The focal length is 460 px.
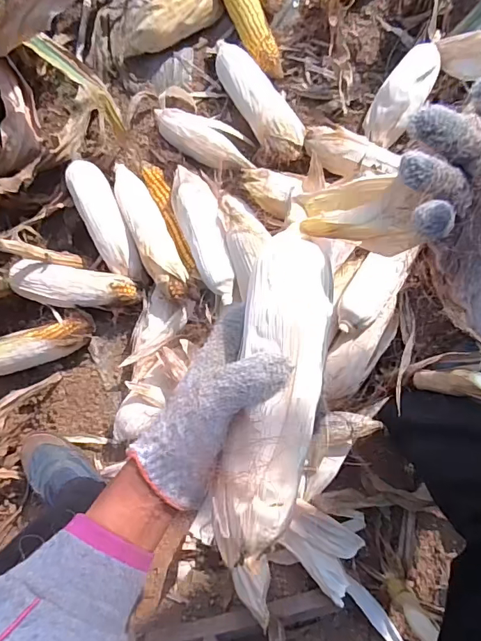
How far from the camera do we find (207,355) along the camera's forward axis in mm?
317

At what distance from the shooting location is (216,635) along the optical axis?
65.3cm

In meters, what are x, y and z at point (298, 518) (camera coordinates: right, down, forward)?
(0.087, 0.293, 0.662)

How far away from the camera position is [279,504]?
0.964ft

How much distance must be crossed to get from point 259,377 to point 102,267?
1.893 feet

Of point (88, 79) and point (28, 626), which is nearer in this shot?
point (28, 626)

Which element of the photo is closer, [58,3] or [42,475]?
[58,3]

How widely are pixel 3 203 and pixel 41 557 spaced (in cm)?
70.8

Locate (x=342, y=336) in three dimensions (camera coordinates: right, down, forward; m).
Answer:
(0.152, 0.025, 0.679)

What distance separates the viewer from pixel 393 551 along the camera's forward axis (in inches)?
26.66

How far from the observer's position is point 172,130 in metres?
0.75

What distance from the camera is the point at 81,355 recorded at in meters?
0.76

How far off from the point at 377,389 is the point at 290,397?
18.15 inches

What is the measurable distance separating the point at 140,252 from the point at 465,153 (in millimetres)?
543

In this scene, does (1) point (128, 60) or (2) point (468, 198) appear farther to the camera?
(1) point (128, 60)

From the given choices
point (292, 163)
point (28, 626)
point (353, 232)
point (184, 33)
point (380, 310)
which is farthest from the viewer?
point (184, 33)

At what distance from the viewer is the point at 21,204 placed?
2.740ft

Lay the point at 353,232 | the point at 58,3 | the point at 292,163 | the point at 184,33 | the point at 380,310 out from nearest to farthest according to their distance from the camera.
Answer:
the point at 353,232 → the point at 58,3 → the point at 380,310 → the point at 292,163 → the point at 184,33

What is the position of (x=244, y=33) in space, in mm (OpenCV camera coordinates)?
(8, -486, 795)

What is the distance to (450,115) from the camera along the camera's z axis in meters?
0.25

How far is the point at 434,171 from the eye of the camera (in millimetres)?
250

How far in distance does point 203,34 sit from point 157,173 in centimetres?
28.7

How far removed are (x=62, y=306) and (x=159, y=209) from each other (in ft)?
0.71
